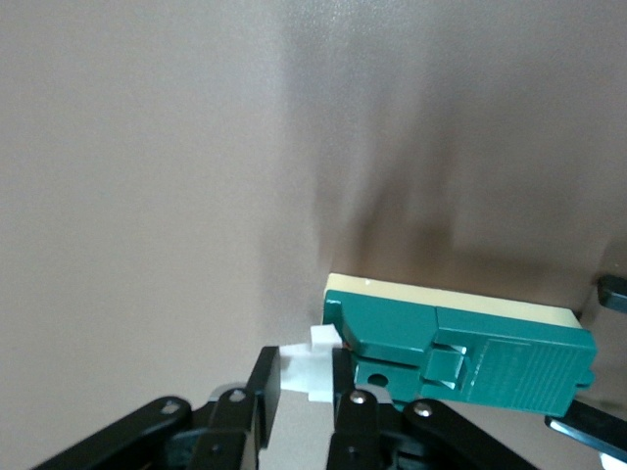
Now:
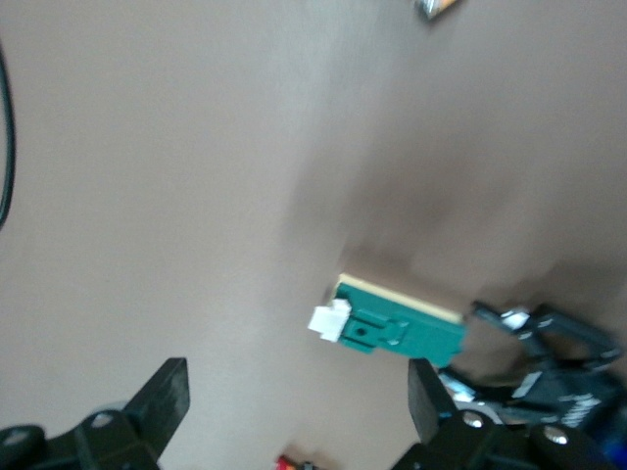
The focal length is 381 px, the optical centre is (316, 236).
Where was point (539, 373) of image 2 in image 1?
out of view
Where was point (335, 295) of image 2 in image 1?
[323, 315]
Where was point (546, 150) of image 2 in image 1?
out of view
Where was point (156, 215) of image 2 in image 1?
[31, 242]
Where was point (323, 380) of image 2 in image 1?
hidden
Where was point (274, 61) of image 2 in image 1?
out of view
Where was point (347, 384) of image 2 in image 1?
hidden
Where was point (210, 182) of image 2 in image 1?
[79, 168]
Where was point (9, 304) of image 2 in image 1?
out of view
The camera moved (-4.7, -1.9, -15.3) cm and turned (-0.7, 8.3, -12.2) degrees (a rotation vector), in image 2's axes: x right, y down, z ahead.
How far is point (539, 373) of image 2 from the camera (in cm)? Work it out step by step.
Same point in image 1: out of view, so can't triangulate
Depth ≈ 29.7 cm
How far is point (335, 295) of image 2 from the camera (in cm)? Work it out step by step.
Same point in image 1: (323, 315)
Lens distortion: small
Corrected for the turn = (323, 315) rotated by (0.7, -8.3, 12.2) degrees = (251, 305)
Parallax in x = 251 - 335 = -84 px
Pixels from centre = 251 - 316 = -65 px
Depth = (focal length × move right - pixels from centre × move ahead) / parallax = (381 × (-4.7) - (-65) × (-15.3)) / (-84) = (-1790.7 - 994.5) / (-84) = -2785.2 / (-84) = 33.2 cm
